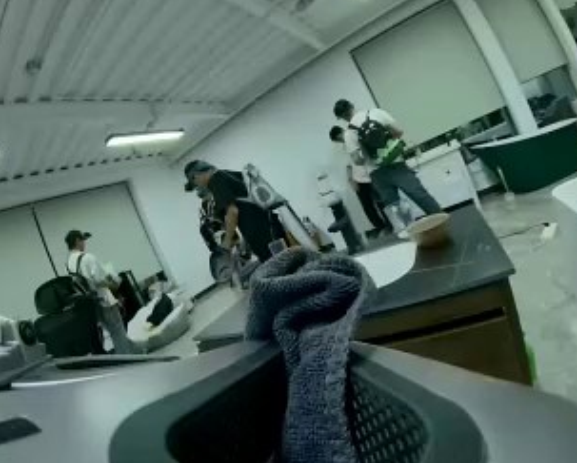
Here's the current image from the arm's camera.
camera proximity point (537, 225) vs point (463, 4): point (537, 225)
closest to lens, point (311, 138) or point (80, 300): point (80, 300)
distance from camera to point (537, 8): 2.21 m
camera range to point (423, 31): 3.03 m
